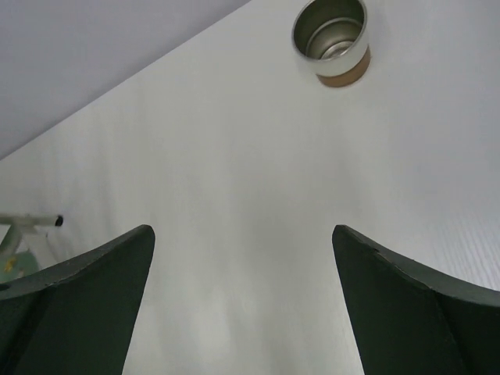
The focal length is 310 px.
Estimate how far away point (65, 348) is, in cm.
7.8
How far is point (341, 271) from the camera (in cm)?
13.7
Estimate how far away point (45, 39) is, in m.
0.47
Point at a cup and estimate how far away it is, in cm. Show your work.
Position in the image: (329, 33)
Edge pixels: (293, 43), (368, 43)
Size in pixels = 368 - 293 = 75 px
Actual size ≈ 7.9 cm
Depth = focal length * actual size / size in pixels = 310 * 7.9 / 75 = 32.7 cm
